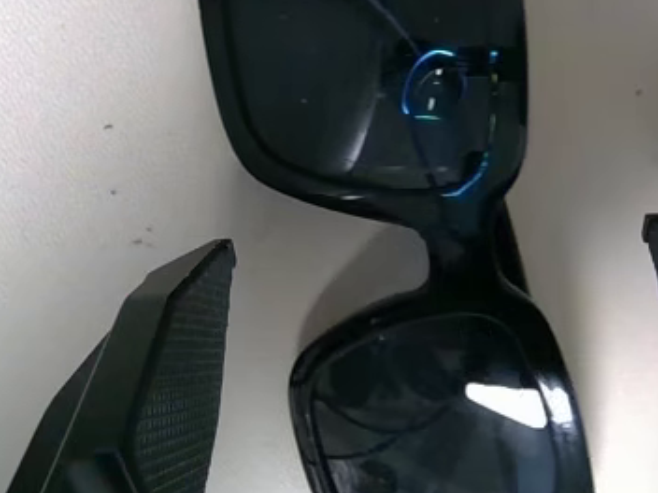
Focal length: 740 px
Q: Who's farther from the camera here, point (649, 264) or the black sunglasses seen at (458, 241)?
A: point (649, 264)
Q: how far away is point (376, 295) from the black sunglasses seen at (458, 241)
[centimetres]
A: 2.9
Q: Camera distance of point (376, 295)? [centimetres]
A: 15.0
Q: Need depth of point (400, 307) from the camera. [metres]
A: 0.132
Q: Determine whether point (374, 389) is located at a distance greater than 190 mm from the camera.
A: no
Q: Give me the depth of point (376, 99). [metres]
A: 0.123
